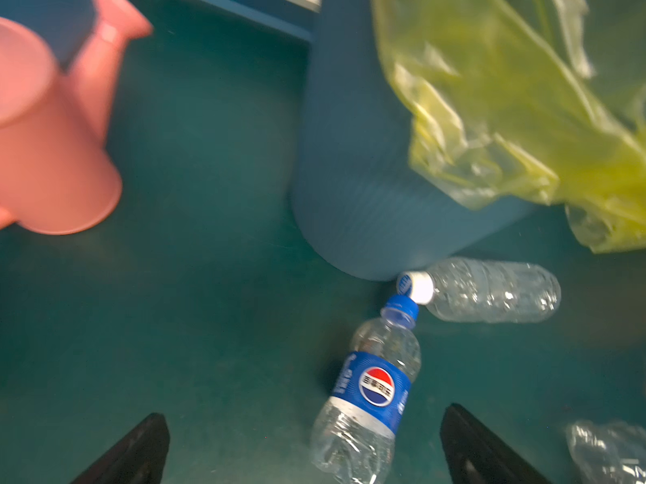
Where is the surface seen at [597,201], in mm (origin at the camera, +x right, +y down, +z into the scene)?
(110, -15, 121)

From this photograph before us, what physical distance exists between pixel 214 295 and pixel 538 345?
0.384 meters

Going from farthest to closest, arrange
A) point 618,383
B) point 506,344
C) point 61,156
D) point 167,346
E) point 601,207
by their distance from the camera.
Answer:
1. point 618,383
2. point 506,344
3. point 167,346
4. point 61,156
5. point 601,207

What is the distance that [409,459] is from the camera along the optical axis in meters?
0.246

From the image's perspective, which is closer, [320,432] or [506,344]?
[320,432]

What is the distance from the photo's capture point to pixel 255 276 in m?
0.269

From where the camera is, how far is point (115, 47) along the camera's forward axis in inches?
8.29

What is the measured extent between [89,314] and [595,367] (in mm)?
567

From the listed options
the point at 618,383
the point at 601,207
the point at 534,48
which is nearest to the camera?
the point at 534,48

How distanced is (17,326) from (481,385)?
1.438ft

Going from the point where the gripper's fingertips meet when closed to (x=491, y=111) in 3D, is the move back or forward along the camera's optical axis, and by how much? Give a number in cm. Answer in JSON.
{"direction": "forward", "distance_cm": 2.2}

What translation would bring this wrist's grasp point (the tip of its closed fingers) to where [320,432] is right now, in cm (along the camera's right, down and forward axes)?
(0.7, 7.7, 10.6)

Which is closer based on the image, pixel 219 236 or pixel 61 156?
pixel 61 156

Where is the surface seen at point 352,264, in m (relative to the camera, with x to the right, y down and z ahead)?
(0.029, 0.023, 0.282)

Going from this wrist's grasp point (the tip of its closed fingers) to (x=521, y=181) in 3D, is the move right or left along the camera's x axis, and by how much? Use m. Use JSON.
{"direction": "right", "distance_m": 0.089}

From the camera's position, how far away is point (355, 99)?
0.539 feet

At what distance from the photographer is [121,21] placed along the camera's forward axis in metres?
0.207

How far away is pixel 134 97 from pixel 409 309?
14.89 inches

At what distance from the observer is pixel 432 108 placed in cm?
11.9

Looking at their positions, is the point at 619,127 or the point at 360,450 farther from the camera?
the point at 360,450

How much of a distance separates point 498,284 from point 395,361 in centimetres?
14.1

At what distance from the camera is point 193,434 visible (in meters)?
0.201

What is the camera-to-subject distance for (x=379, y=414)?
19.8 centimetres

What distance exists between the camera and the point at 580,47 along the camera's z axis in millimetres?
91

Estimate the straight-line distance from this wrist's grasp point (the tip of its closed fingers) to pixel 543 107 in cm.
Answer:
13.0

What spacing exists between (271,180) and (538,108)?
0.848ft

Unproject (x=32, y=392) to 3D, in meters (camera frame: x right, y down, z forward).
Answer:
(-0.222, 0.106, 0.180)
